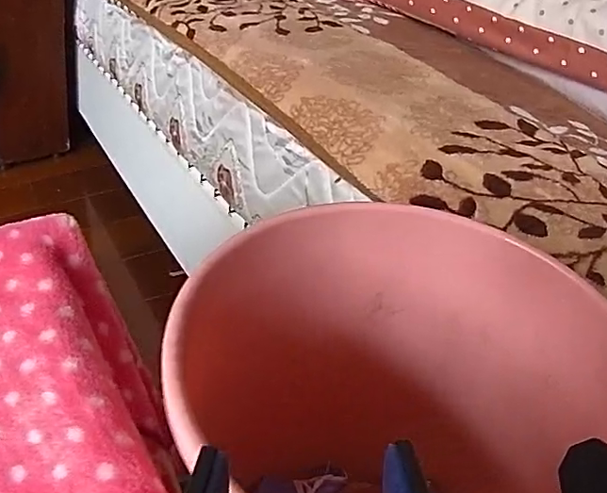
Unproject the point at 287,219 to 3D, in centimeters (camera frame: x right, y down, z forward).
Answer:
(-0.8, -1.4, 29.2)

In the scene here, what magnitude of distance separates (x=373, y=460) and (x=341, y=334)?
12.1 cm

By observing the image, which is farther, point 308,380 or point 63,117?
point 63,117

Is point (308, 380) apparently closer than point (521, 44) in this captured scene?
Yes

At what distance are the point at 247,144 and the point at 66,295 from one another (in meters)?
0.39

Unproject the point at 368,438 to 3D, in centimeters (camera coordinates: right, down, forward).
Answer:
(4.6, 13.5, 39.4)

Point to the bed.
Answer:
(398,106)

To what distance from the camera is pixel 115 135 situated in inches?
42.44

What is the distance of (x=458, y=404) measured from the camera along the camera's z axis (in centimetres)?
36.2

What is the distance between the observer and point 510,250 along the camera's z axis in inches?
12.27

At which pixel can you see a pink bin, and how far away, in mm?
(398,341), 357 mm

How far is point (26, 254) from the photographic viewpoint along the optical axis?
0.27 metres

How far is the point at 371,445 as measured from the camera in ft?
1.30

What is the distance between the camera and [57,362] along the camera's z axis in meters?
0.23

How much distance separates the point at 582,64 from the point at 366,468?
1.472 ft

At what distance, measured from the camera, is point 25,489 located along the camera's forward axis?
7.27 inches

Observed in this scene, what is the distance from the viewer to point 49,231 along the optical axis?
0.957ft

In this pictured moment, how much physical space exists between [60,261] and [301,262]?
12.7 cm

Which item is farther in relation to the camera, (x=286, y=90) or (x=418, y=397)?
(x=286, y=90)
